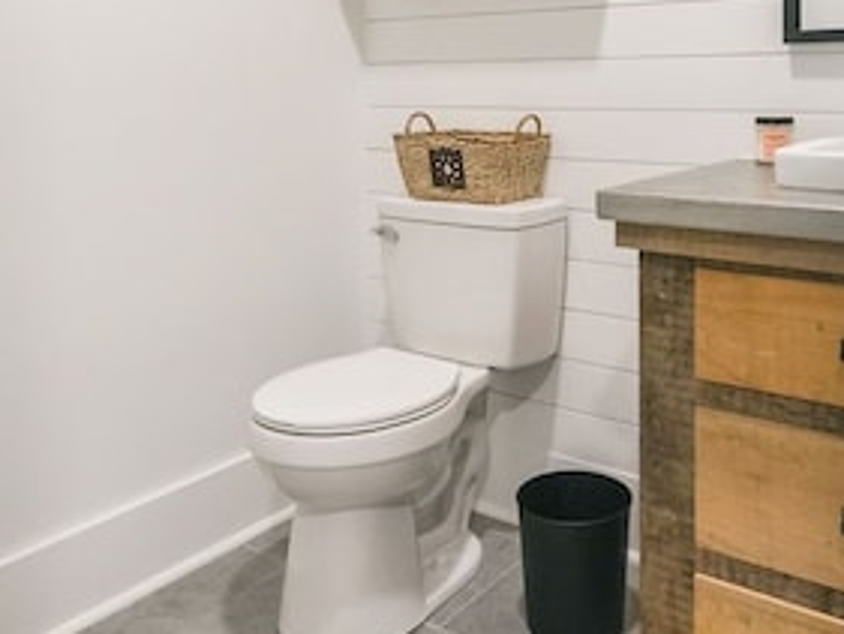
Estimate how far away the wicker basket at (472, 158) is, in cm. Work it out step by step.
Edge pixels: (394, 155), (550, 158)
True size ≈ 36.1 cm
Size in pixels = √((550 - 394)² + (158 - 155)²) = 156 px
Focal length ≈ 980 px
Distance = focal length · true size / size in pixels = 980 · 36.1 / 156 = 226.8 cm
